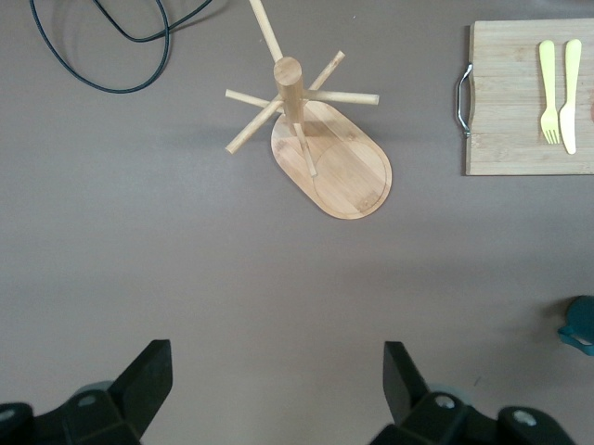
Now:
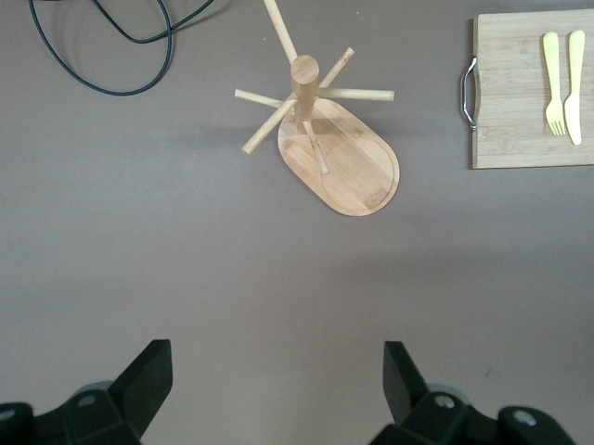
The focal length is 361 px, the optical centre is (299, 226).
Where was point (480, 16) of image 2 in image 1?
[476, 23]
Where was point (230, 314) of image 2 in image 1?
[219, 313]
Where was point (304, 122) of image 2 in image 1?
[295, 124]
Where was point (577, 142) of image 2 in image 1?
[572, 151]
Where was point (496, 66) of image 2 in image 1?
[491, 73]
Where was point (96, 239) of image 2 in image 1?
[89, 235]
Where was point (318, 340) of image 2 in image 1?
[307, 342]
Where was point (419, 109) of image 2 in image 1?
[414, 114]
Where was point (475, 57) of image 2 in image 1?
[471, 63]
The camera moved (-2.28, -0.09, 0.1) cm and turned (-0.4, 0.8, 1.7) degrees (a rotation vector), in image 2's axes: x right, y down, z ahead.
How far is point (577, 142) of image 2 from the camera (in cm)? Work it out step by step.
Same point in image 1: (572, 151)
Lens distortion: small
Without the rotation = (572, 151) rotated by (0.4, -0.8, -1.7) degrees = (562, 141)
Disparity in x = 562 - 577 = -15 px
Pixels from centre = 562 - 299 = 263 px
Depth = (focal length * move right - pixels from centre * move ahead) / disparity = (361 * (-2.28) - 263 * 0.1) / (-15) = (-823.08 - 26.3) / (-15) = -849.38 / (-15) = 56.6 cm
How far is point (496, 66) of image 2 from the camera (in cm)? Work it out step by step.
Same point in image 1: (491, 73)
Lens distortion: small
Without the rotation = (491, 73) rotated by (0.4, -0.8, -1.7) degrees = (481, 66)
Disparity in x = 481 - 496 = -15 px
Pixels from centre = 481 - 299 = 182 px
Depth = (focal length * move right - pixels from centre * move ahead) / disparity = (361 * (-2.28) - 182 * 0.1) / (-15) = (-823.08 - 18.2) / (-15) = -841.28 / (-15) = 56.1 cm
